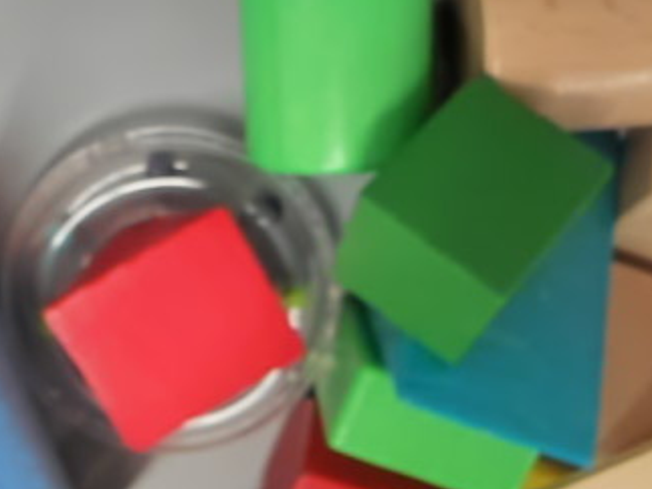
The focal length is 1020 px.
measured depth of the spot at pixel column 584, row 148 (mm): 207
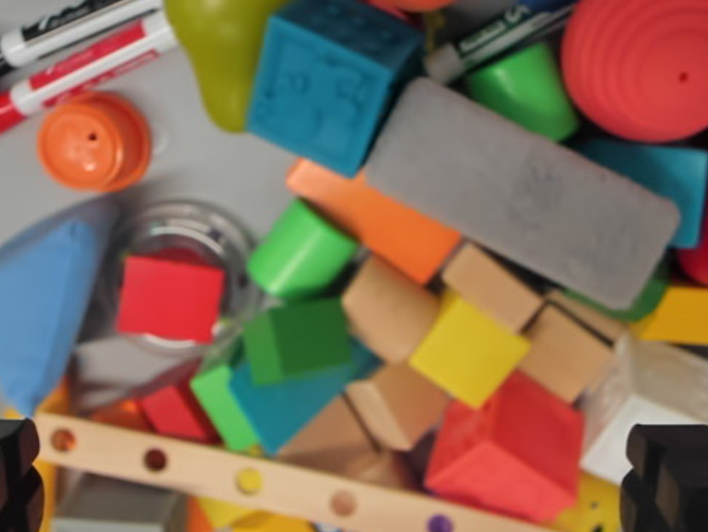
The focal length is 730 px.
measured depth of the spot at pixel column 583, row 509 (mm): 390
